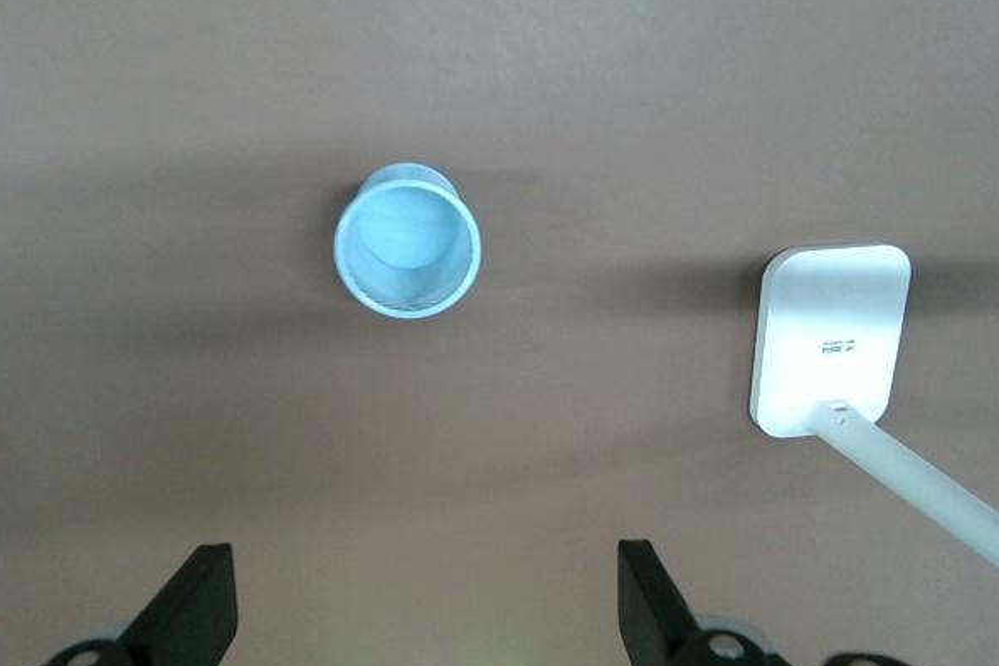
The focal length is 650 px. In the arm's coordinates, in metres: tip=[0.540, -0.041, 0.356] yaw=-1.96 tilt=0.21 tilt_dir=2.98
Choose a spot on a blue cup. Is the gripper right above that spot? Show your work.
Blue cup: pixel (409, 243)
Where the gripper would land: (427, 248)
Error right in the picture ~ -0.013 m
Error up in the picture ~ 0.005 m
Picture right, in the arm's axes = (cos(yaw), sin(yaw)) = (cos(-1.96), sin(-1.96)) = (-0.379, -0.925)
Picture up, in the arm's axes = (-sin(yaw), cos(yaw)) = (0.925, -0.379)
Move = error right * picture right + error up * picture up = -0.013 * (-0.379, -0.925) + 0.005 * (0.925, -0.379) = (0.010, 0.010) m
Target = tip + move = (0.540, -0.041) + (0.010, 0.010) = (0.550, -0.031) m
Length of the move = sqrt(0.010**2 + 0.010**2) = 0.014 m
Lined up (within 0.02 m)? 0.014 < 0.02, so yes
